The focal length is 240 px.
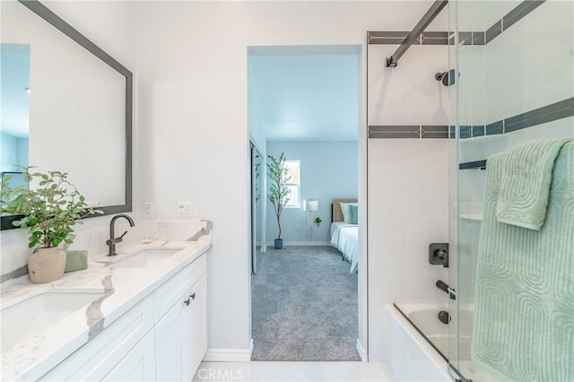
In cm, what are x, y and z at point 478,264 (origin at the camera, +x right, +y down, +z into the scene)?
(72, 28, 90)

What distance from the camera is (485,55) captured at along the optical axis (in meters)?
1.26

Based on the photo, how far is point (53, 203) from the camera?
105cm

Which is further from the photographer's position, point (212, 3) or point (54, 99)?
point (212, 3)

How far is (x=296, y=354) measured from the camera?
71.3 inches

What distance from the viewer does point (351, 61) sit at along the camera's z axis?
2.59 m

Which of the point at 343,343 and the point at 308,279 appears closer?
the point at 343,343

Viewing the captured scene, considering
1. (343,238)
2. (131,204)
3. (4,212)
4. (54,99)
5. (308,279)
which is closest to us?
(4,212)

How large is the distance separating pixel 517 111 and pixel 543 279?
89cm

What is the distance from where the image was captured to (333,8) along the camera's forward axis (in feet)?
5.70

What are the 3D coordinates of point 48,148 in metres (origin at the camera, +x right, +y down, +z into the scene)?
(-1.11, -0.20, 1.12)

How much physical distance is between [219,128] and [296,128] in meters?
3.20

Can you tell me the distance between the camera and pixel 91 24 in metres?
1.42

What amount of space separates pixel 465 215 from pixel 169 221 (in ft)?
6.00

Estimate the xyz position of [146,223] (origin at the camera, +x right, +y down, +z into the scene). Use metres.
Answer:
(-1.03, 0.24, 1.76)

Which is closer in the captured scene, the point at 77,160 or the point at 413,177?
the point at 77,160

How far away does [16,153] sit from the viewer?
968mm

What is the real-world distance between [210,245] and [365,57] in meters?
1.75

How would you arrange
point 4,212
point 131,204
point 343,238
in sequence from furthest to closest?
point 343,238
point 131,204
point 4,212

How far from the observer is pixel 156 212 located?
1.79 metres

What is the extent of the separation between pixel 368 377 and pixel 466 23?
2.20 m

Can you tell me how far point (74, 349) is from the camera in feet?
2.04

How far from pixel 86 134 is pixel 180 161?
1.83ft
